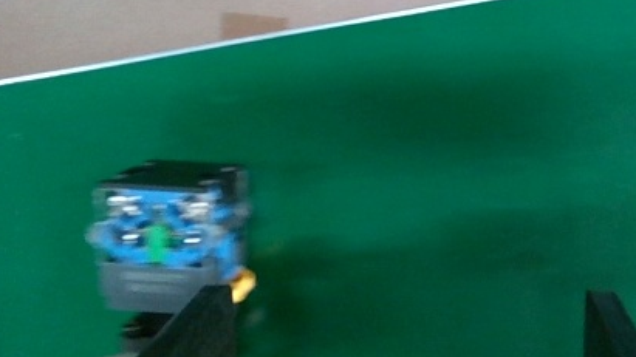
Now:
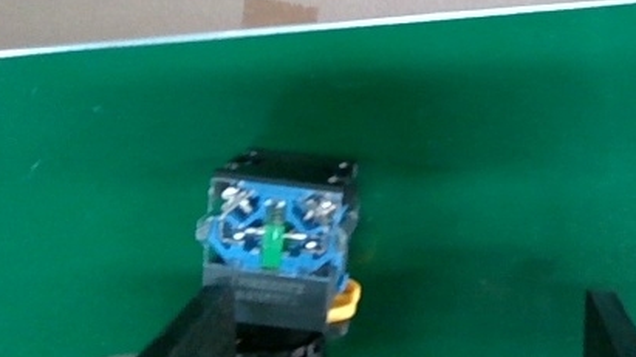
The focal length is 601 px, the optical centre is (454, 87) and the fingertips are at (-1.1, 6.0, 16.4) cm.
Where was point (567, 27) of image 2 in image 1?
[503, 16]
